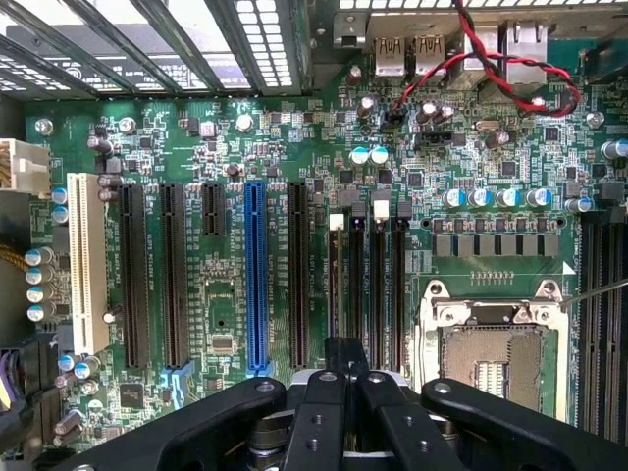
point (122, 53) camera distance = 14.1 centimeters
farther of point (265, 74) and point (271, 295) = point (271, 295)
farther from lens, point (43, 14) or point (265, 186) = point (265, 186)
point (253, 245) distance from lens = 18.4 centimeters
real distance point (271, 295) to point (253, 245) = 2.8 centimeters
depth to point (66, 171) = 19.2 centimeters
